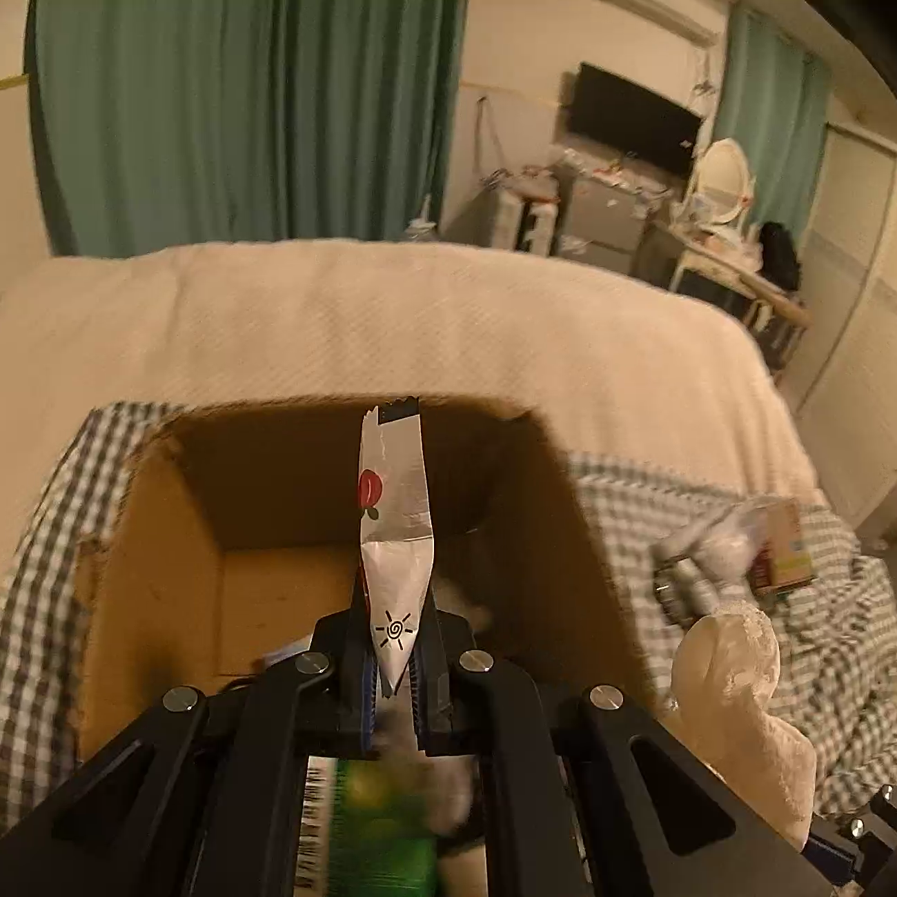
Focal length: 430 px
What's the silver snack sachet at pixel (394, 525)'s width (cm)? Format: JSON -> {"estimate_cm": 1.5}
Need depth of the green packet at pixel (383, 829) from the camera. (in cm) Format: JSON -> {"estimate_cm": 13.8}
Identify the one closer to the camera: the silver snack sachet at pixel (394, 525) or the open cardboard box at pixel (176, 594). Format: JSON -> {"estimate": "silver snack sachet"}
How far does the silver snack sachet at pixel (394, 525) extend at its longest (cm)? Format: JSON -> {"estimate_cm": 5.6}
